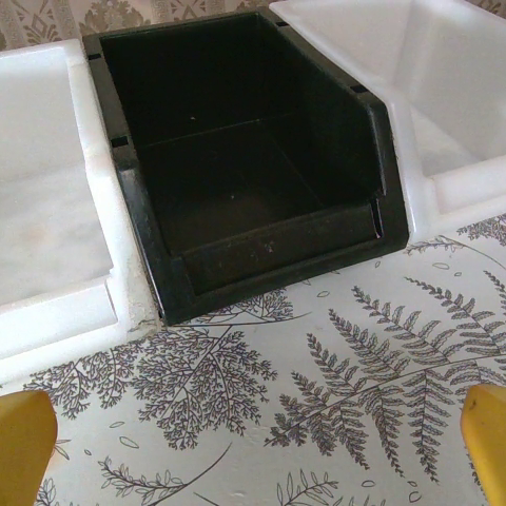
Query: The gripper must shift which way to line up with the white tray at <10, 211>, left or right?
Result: Easy: left.
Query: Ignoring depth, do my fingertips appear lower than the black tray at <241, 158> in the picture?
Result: Yes.
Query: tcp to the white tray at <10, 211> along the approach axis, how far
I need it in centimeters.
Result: Around 17.6 centimeters forward.
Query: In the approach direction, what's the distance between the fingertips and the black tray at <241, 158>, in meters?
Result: Something like 0.219 meters.
